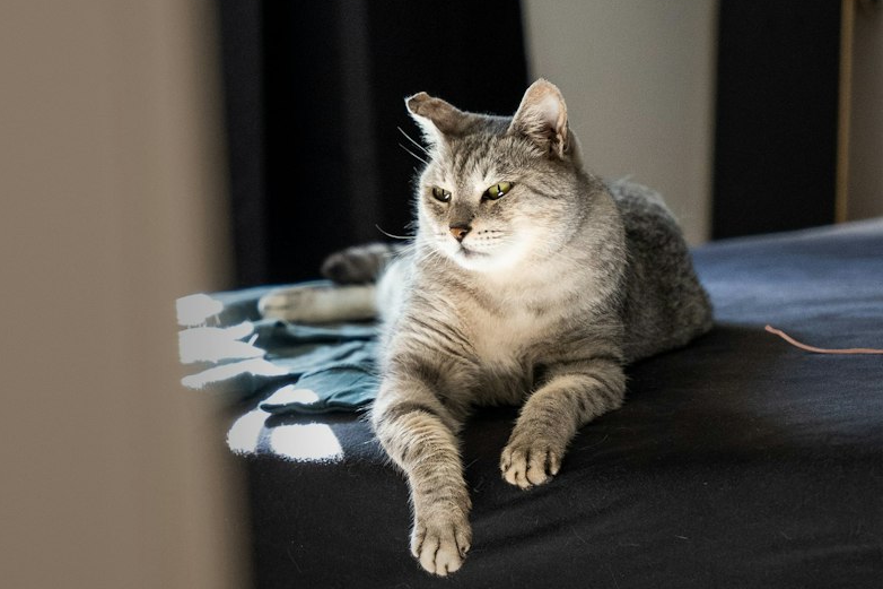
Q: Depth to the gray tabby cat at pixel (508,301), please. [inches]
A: About 64 in
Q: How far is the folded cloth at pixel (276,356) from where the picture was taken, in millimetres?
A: About 1775 mm
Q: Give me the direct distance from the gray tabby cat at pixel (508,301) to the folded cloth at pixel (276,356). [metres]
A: About 0.22 m
